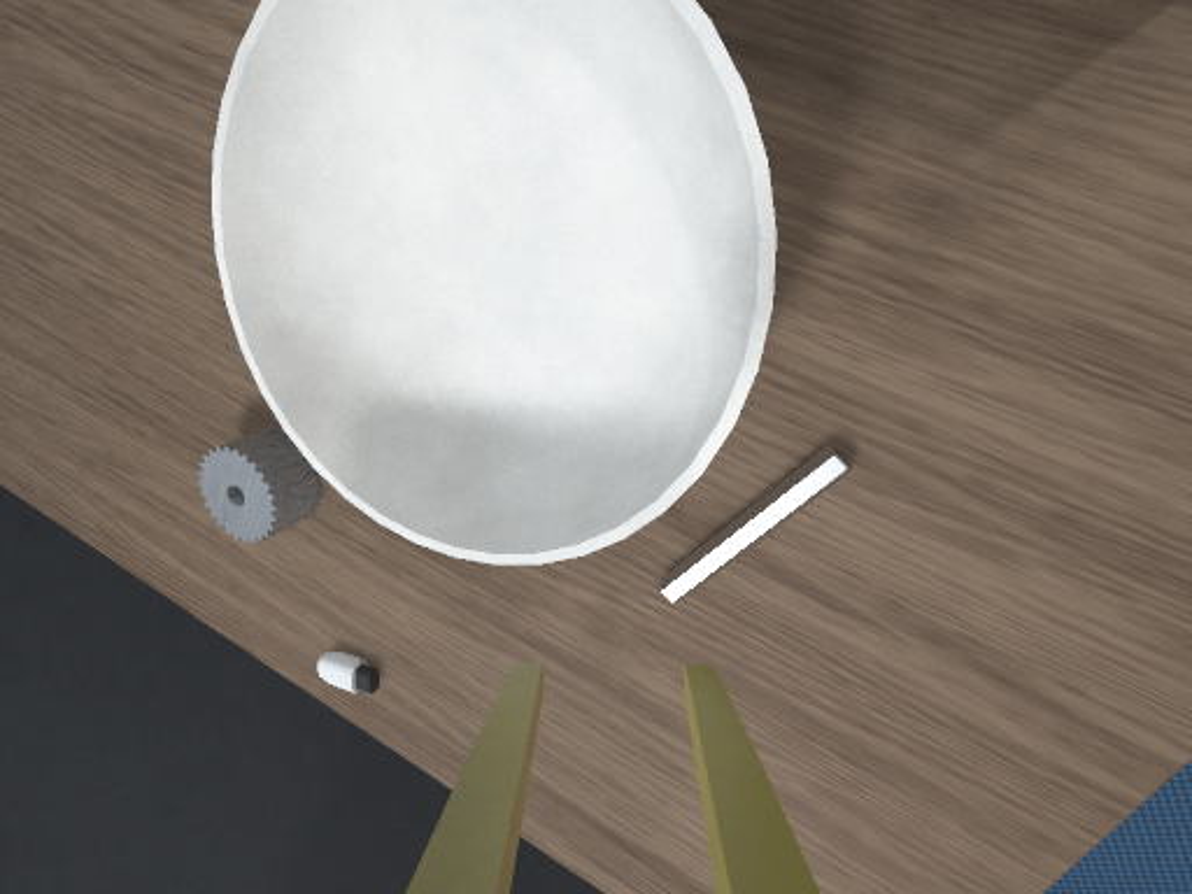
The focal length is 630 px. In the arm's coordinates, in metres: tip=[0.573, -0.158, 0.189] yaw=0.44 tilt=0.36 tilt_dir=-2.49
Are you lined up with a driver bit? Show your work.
Driver bit: pixel (757, 522)
Going straight down, the gripper lands at: (727, 474)
Offset right in the picture ~ 0.010 m
Offset up in the picture ~ -0.010 m
Picture right, in the arm's axes = (cos(yaw), sin(yaw)) = (cos(0.44), sin(0.44)) = (0.905, 0.426)
Picture up, in the arm's axes = (-sin(yaw), cos(yaw)) = (-0.426, 0.905)
Move = offset right * picture right + offset up * picture up = 0.010 * (0.905, 0.426) + (-0.010) * (-0.426, 0.905) = (0.013, -0.005) m
Target = tip + move = (0.573, -0.158) + (0.013, -0.005) = (0.586, -0.163) m
Distance to move = sqrt(0.013**2 + (-0.005)**2) = 0.014 m
Lined up (within 0.02 m)? 0.014 < 0.02, so yes
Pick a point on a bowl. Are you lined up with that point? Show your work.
Bowl: pixel (497, 257)
Going straight down, the gripper lands at: (727, 474)
Offset right in the picture ~ -0.072 m
Offset up in the picture ~ 0.061 m
Picture right, in the arm's axes = (cos(yaw), sin(yaw)) = (cos(0.44), sin(0.44)) = (0.905, 0.426)
Picture up, in the arm's axes = (-sin(yaw), cos(yaw)) = (-0.426, 0.905)
Move = offset right * picture right + offset up * picture up = -0.072 * (0.905, 0.426) + 0.061 * (-0.426, 0.905) = (-0.091, 0.025) m
Target = tip + move = (0.573, -0.158) + (-0.091, 0.025) = (0.482, -0.133) m
Distance to move = sqrt((-0.091)**2 + 0.025**2) = 0.094 m
Lined up (within 0.02 m)? 0.094 >= 0.02, so no
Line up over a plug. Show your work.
Plug: pixel (348, 671)
Going straight down, the gripper lands at: (727, 474)
Offset right in the picture ~ -0.150 m
Offset up in the picture ~ -0.105 m
Picture right, in the arm's axes = (cos(yaw), sin(yaw)) = (cos(0.44), sin(0.44)) = (0.905, 0.426)
Picture up, in the arm's axes = (-sin(yaw), cos(yaw)) = (-0.426, 0.905)
Move = offset right * picture right + offset up * picture up = -0.150 * (0.905, 0.426) + (-0.105) * (-0.426, 0.905) = (-0.091, -0.159) m
Target = tip + move = (0.573, -0.158) + (-0.091, -0.159) = (0.482, -0.317) m
Distance to move = sqrt((-0.091)**2 + (-0.159)**2) = 0.183 m
Lined up before the move (within 0.02 m)? 0.183 >= 0.02, so no
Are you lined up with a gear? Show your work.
Gear: pixel (259, 485)
Going straight down, the gripper lands at: (727, 474)
Offset right in the picture ~ -0.164 m
Offset up in the picture ~ -0.018 m
Picture right, in the arm's axes = (cos(yaw), sin(yaw)) = (cos(0.44), sin(0.44)) = (0.905, 0.426)
Picture up, in the arm's axes = (-sin(yaw), cos(yaw)) = (-0.426, 0.905)
Move = offset right * picture right + offset up * picture up = -0.164 * (0.905, 0.426) + (-0.018) * (-0.426, 0.905) = (-0.141, -0.086) m
Target = tip + move = (0.573, -0.158) + (-0.141, -0.086) = (0.432, -0.244) m
Distance to move = sqrt((-0.141)**2 + (-0.086)**2) = 0.165 m
Lined up (within 0.02 m)? 0.165 >= 0.02, so no
